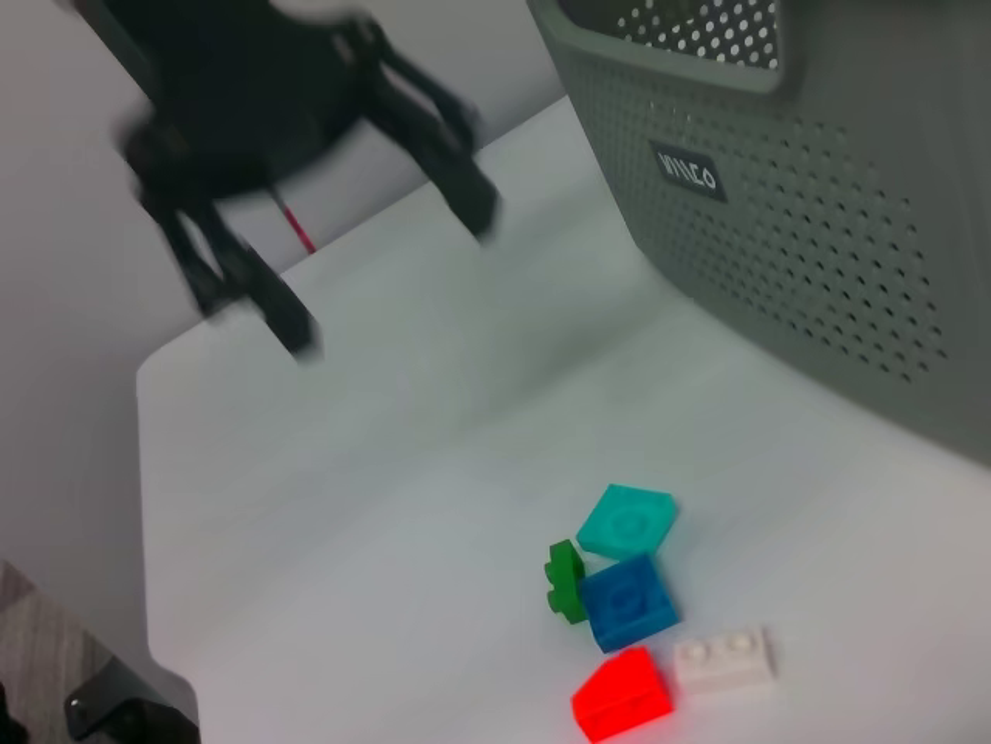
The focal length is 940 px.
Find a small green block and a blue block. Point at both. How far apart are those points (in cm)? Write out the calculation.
Small green block: at (565, 569), depth ≈ 38.3 cm
Blue block: at (624, 597), depth ≈ 36.3 cm
Gap in the image plane ≈ 2.2 cm
Depth gap = 38.3 - 36.3 = 2.0 cm
Total distance = sqrt(gap in the image plane^2 + depth gap^2) = sqrt(2.2^2 + 2.0^2) = 3.0 cm
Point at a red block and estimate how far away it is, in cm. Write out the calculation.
Location: (624, 696)
Opposite edges: (574, 711), (661, 676)
Size in pixels = sqrt((661 - 574)^2 + (711 - 676)^2) = 94 px
Physical size ≈ 3.3 cm
Depth = focal length * physical size / size in pixels = 940 * 3.3 / 94 = 33.0 cm
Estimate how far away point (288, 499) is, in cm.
54.4
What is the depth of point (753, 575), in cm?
35.8
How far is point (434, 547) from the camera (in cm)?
45.4
